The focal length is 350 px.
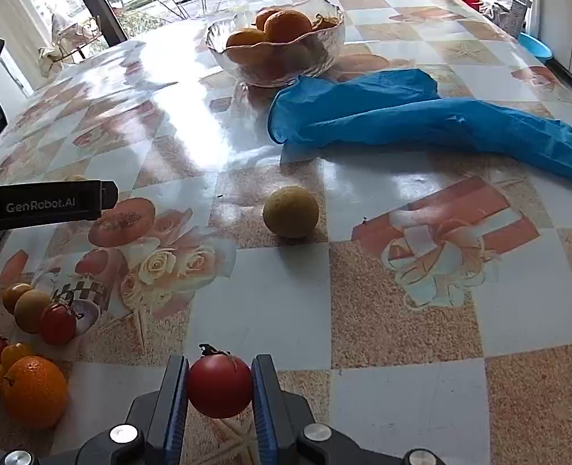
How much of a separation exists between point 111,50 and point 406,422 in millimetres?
689

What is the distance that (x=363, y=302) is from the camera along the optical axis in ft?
0.488

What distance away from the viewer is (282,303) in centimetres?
15.5

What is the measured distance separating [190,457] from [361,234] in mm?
128

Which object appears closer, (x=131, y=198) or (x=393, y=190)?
(x=393, y=190)

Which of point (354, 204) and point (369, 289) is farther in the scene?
point (354, 204)

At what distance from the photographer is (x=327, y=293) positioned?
0.507 ft

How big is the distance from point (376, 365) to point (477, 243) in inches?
3.16

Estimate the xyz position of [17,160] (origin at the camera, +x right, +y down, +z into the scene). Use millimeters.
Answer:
(-325, -104, 339)

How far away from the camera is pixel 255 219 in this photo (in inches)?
7.48

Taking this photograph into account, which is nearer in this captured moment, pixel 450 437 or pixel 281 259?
pixel 450 437

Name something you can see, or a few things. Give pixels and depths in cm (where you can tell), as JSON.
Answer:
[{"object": "glass bowl", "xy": [332, 38]}, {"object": "red tomato", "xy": [219, 385], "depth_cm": 9.9}, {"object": "blue glove", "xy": [427, 117], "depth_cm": 19.1}, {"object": "yellowish round fruit", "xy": [291, 211], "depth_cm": 16.4}]

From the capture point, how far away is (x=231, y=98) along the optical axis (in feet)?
0.941

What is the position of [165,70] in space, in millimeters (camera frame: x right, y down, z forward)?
(-135, -201, 377)

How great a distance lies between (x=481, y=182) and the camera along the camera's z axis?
0.181 m

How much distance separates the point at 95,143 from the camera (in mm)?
297

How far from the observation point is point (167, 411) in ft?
0.251

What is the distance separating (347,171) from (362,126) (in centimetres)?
3.0
